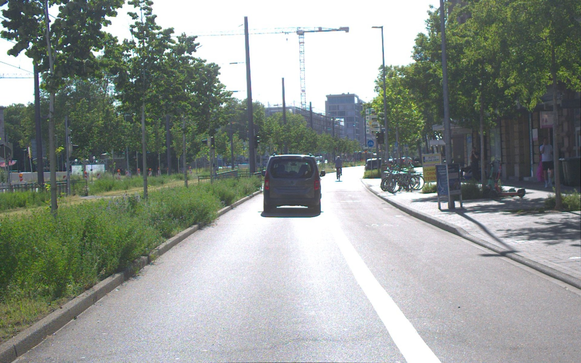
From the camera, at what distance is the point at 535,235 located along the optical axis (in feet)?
62.9

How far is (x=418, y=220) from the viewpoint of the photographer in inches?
1057

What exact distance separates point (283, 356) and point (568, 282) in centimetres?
576

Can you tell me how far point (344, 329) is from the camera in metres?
9.54

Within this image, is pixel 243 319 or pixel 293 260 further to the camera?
pixel 293 260

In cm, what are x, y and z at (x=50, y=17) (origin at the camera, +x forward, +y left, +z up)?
(1593, 365, 245)

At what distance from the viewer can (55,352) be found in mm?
8426

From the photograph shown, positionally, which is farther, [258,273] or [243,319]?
[258,273]

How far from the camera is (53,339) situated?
8988 mm

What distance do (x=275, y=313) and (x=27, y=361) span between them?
10.7 feet

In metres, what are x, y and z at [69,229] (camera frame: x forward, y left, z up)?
(13.60, 2.87, -0.68)

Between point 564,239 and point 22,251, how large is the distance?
1008 cm

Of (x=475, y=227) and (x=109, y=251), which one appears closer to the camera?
(x=109, y=251)

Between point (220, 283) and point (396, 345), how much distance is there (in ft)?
15.9

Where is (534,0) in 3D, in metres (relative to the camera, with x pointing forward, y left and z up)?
(25.59, -6.08, 4.34)

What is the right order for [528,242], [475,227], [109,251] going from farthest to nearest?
[475,227]
[528,242]
[109,251]

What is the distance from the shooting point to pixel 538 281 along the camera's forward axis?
13.0m

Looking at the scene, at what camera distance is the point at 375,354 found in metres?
8.43

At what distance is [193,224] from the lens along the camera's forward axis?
76.3 ft

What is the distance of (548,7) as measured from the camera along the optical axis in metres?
25.6

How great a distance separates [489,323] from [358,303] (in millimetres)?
1816

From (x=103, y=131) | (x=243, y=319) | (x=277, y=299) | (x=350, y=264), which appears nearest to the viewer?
(x=243, y=319)

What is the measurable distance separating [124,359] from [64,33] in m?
8.32
